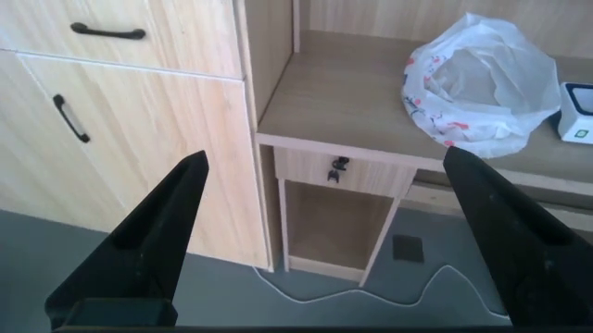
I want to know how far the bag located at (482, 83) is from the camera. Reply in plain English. From the viewpoint of this photo, the bag located at (482, 83) is 0.683 metres away.
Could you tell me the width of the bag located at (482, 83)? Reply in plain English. The width of the bag located at (482, 83) is 0.264 metres.
